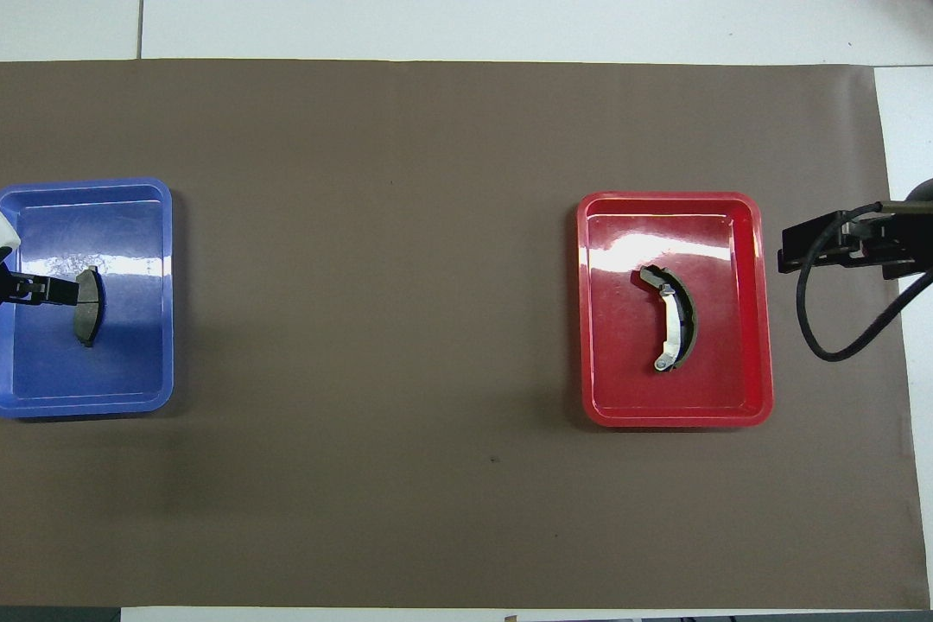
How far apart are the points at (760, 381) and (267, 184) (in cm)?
75.7
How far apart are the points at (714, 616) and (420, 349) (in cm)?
54.2
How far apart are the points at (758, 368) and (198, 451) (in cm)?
79.7
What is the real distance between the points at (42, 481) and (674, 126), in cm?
104.9
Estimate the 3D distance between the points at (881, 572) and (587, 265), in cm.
58.1
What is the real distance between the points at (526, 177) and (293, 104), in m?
0.367
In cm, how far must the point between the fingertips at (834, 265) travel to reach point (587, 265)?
34.0
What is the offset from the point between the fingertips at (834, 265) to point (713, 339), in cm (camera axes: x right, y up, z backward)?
7.5, -8.1, -32.8
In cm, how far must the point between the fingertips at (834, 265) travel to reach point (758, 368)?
35.3
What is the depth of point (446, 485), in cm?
83.0
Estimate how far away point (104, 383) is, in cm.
84.2
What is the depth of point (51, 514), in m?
0.818
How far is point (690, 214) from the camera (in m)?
0.869
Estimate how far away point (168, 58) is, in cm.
89.9
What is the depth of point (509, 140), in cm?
88.8
